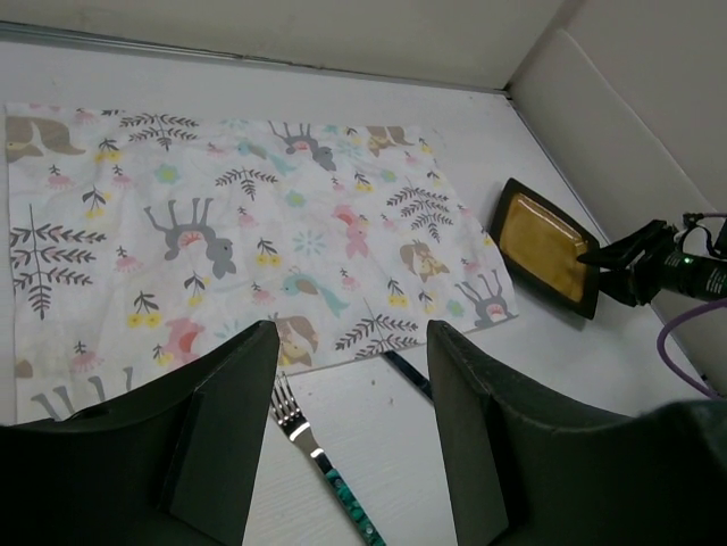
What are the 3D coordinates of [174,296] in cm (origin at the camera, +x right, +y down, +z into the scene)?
(-18.2, 1.6, 42.0)

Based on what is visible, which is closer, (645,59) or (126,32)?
(126,32)

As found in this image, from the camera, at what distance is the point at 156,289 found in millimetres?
416

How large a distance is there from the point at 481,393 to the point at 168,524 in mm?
59

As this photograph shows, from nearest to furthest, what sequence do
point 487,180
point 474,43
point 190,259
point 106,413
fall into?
point 106,413
point 190,259
point 487,180
point 474,43

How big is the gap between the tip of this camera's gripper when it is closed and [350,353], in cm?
32.4

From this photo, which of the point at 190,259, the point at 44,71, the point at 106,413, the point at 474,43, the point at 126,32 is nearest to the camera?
the point at 106,413

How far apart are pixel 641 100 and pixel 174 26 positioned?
2.527 feet

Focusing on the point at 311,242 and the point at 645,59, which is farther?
the point at 645,59

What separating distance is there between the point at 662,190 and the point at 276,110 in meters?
0.667

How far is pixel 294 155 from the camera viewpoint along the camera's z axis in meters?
0.582

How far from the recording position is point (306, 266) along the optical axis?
501mm

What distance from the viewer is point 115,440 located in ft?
0.185

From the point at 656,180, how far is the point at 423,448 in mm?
658

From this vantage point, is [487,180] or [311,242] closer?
[311,242]

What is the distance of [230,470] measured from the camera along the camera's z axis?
10.0 centimetres

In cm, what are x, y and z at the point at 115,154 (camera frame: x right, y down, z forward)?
(-26.9, -13.4, 47.1)

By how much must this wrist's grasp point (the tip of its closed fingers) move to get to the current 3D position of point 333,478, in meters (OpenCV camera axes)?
(-0.023, 0.158, 0.239)

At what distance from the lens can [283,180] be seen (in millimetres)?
551

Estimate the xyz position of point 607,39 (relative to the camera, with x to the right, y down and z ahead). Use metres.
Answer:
(0.445, -0.444, 0.813)

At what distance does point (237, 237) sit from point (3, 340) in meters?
0.220

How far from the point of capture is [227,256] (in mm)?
464

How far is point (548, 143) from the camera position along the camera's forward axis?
94.1 cm

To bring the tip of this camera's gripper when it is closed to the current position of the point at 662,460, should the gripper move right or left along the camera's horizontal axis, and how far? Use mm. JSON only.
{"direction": "right", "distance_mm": 30}

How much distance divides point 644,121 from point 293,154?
63.2cm

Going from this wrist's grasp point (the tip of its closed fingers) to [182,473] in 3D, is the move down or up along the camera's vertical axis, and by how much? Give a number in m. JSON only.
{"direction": "down", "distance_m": 0.017}

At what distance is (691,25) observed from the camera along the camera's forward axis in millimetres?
705
